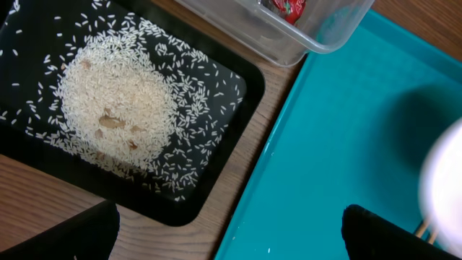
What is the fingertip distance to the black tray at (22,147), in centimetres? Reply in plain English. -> 25.5cm, roughly.
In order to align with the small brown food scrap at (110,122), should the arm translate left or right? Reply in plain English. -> Easy: left.
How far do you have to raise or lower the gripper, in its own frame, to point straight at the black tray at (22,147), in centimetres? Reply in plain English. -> It's 4.7cm down in the gripper's frame.
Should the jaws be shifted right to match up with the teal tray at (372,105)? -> Yes.
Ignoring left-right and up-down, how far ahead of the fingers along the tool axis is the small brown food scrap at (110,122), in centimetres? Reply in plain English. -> Approximately 15.9cm.
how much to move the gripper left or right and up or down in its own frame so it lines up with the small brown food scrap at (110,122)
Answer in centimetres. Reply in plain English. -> The gripper should go 13.1cm left and 3.1cm down.
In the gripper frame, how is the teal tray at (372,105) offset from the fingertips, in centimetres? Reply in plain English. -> Go 17.9cm right, 2.9cm down and 20.8cm forward.
